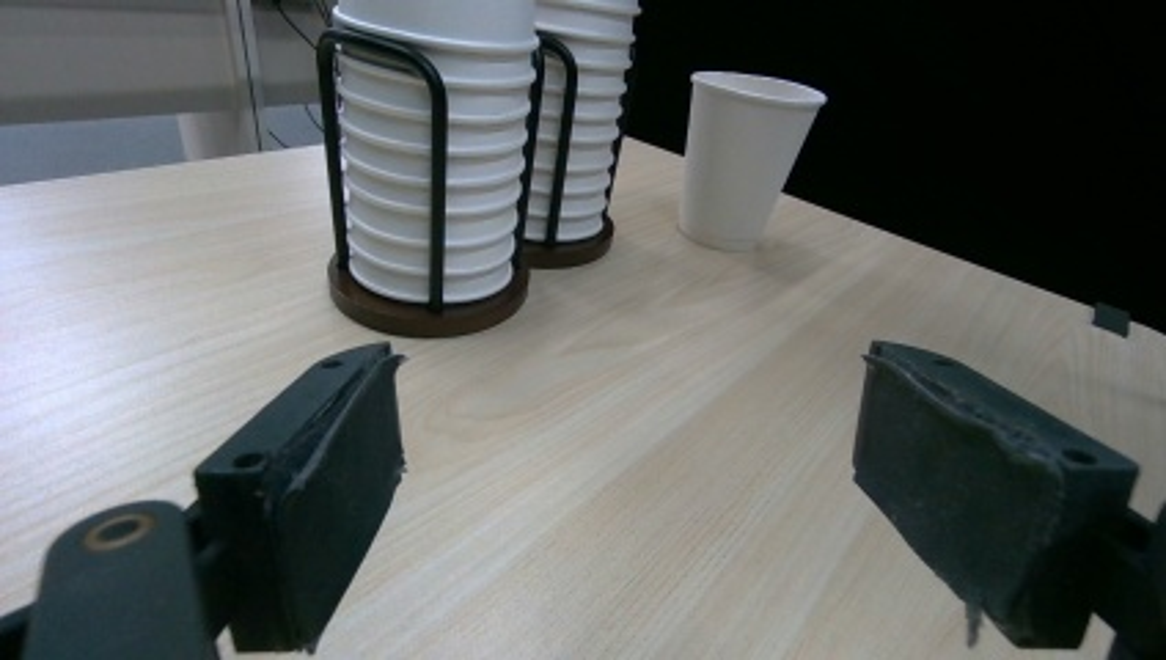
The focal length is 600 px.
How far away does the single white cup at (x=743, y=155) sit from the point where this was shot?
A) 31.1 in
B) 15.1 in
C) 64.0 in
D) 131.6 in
B
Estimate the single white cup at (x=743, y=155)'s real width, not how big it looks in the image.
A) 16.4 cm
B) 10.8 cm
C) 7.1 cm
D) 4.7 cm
C
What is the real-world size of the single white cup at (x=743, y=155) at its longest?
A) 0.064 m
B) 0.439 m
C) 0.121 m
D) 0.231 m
C
